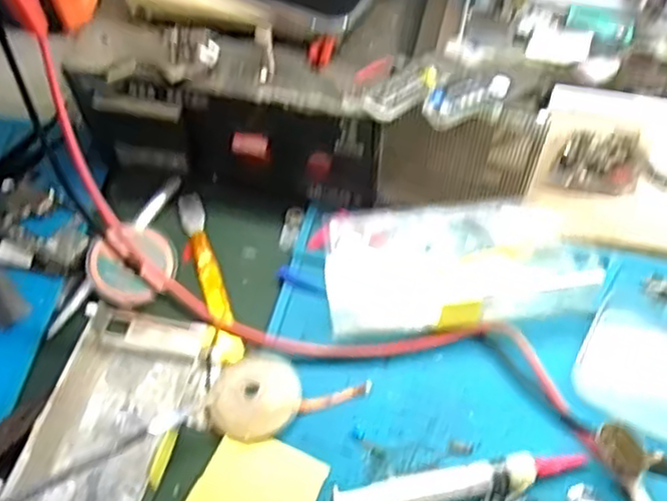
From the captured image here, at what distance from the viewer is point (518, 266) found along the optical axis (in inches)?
13.86

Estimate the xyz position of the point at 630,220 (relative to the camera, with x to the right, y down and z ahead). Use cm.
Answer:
(17.1, -1.7, 40.9)

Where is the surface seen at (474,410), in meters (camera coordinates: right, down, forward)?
(0.068, 0.077, 0.346)

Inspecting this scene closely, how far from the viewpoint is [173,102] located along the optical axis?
365 mm

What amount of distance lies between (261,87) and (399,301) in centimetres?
12.5

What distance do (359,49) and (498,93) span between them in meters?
0.075

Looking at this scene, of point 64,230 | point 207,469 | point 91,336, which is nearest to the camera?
point 207,469

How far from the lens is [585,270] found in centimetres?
34.9

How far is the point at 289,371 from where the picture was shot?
0.354 m

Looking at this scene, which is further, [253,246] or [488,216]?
[253,246]

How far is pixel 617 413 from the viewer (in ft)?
1.117

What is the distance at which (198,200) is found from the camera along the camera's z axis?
1.379 feet

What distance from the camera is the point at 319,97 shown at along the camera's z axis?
346 millimetres

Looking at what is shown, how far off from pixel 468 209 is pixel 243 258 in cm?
12.6

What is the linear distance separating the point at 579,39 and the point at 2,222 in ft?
1.244

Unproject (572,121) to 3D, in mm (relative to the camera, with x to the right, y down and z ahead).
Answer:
(147, -79, 438)

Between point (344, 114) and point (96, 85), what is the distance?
0.131 meters

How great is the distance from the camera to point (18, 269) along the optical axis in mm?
396

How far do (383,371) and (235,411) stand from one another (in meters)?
0.075

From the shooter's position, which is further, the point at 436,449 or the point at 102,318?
the point at 102,318

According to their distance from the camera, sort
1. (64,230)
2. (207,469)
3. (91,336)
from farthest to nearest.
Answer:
1. (64,230)
2. (91,336)
3. (207,469)

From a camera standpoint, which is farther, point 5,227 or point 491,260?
point 5,227

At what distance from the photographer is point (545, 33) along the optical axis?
487 mm
